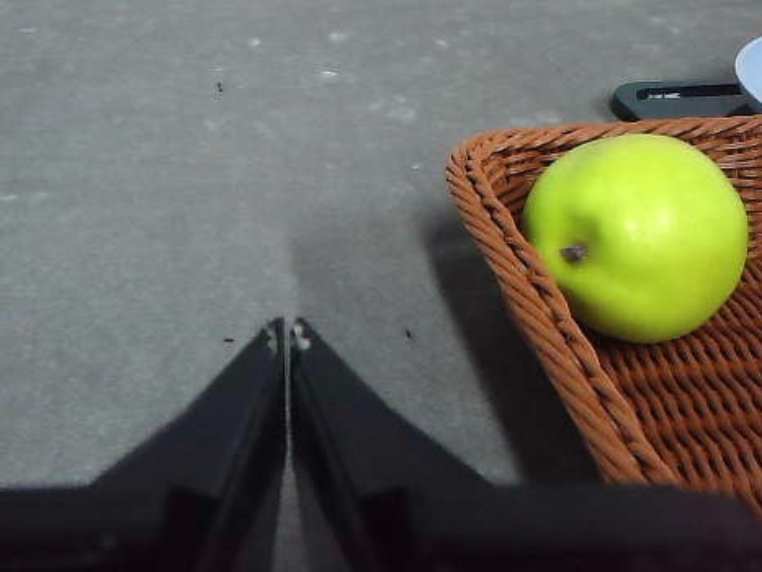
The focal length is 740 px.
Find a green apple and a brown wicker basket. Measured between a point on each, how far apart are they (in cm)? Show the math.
Green apple: at (632, 218), depth: about 23.8 cm
Brown wicker basket: at (694, 412), depth: about 25.0 cm
Offset across the image: about 7.1 cm
Depth offset = 25.0 - 23.8 = 1.2 cm
Straight-line distance = sqrt(offset across the image^2 + depth offset^2) = sqrt(7.1^2 + 1.2^2) = 7.2 cm
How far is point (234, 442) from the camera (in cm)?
8.8
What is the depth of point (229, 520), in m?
0.077
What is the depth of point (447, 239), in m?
0.359
